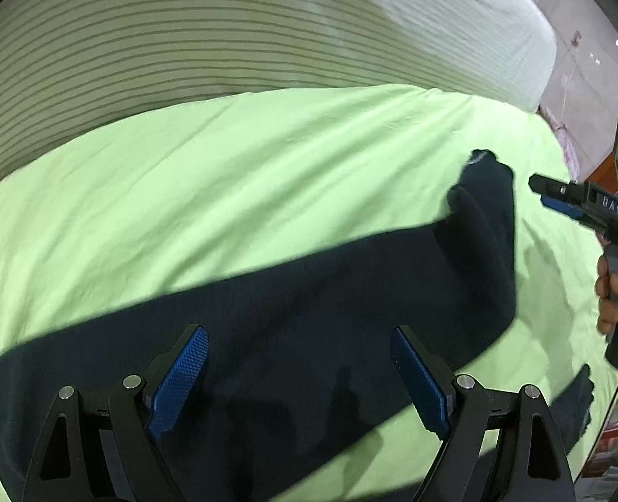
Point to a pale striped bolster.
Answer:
(219,35)

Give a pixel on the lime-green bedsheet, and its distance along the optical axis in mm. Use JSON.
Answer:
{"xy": [219, 175], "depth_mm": 194}

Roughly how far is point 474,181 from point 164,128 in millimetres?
311

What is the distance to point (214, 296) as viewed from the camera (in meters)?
0.151

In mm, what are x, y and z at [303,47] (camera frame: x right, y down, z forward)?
(-4, -216, 216)

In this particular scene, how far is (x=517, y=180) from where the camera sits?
10.64 inches

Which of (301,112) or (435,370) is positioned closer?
(435,370)

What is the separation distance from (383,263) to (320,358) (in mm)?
82

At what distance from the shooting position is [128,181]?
17.9cm

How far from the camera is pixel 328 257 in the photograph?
179mm

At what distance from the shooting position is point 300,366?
0.491ft

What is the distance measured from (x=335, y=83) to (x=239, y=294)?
25.4cm

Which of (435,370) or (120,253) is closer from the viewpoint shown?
(435,370)

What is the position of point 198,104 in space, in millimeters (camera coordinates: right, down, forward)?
(-104, -141, 206)

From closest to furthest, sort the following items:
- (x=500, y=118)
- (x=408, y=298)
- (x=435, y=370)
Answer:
(x=435, y=370)
(x=408, y=298)
(x=500, y=118)

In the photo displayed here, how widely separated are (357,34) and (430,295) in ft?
0.872

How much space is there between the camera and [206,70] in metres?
0.208

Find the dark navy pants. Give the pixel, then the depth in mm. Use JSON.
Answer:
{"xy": [303, 310], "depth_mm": 164}

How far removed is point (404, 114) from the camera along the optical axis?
0.241 meters

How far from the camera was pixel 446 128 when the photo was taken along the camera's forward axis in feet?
0.822

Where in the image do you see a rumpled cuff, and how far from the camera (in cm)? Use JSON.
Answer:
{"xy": [483, 175], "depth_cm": 23.1}
